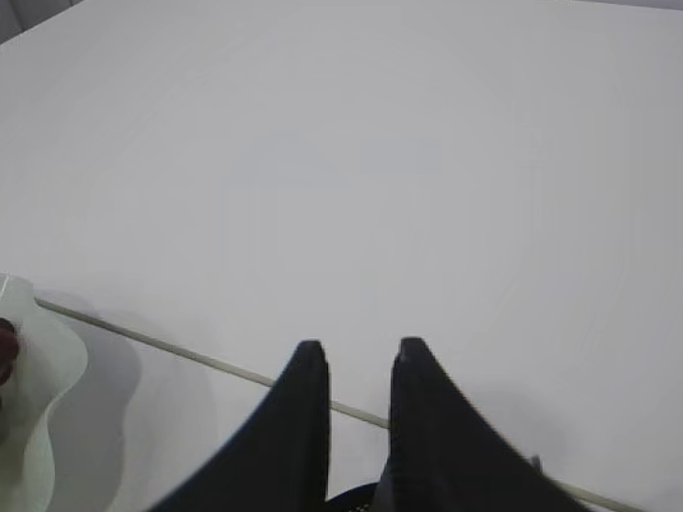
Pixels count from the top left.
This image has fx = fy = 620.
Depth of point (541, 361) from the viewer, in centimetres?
33.6 centimetres.
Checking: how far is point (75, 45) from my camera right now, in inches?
27.7 inches.
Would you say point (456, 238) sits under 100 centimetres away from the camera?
Yep.
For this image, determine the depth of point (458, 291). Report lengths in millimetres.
380 millimetres.
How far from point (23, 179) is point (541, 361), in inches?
16.5 inches.
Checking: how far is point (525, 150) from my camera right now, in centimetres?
48.2 centimetres.
